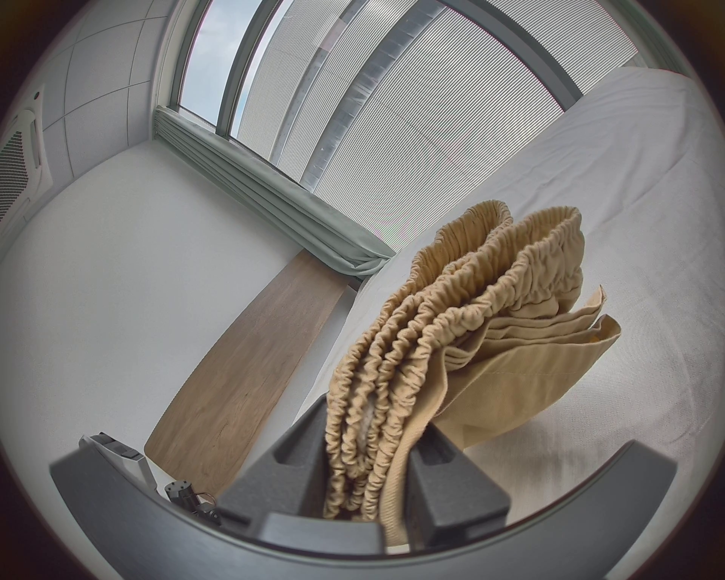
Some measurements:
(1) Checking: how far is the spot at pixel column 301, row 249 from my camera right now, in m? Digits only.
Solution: 1.299
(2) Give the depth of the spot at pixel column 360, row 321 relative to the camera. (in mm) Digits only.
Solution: 895
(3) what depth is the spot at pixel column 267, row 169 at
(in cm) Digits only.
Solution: 104.2
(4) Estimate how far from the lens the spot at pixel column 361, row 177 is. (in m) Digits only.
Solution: 1.017
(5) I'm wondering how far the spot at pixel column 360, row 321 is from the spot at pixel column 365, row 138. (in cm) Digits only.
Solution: 94.3
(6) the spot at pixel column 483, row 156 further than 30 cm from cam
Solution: Yes
